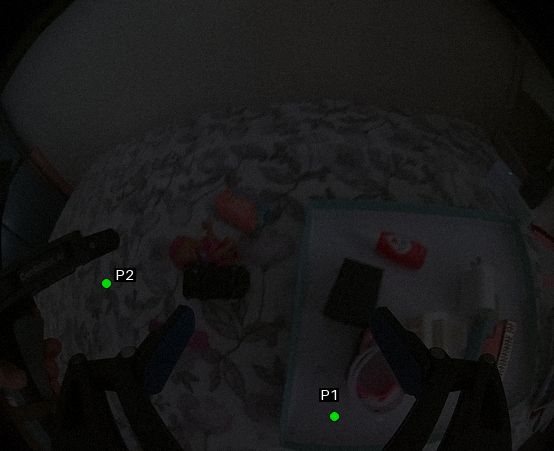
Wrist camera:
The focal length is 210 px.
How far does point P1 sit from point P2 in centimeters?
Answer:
about 36.5 centimetres
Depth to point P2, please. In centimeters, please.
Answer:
about 25.9 centimetres
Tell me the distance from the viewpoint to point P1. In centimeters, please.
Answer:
about 14.0 centimetres
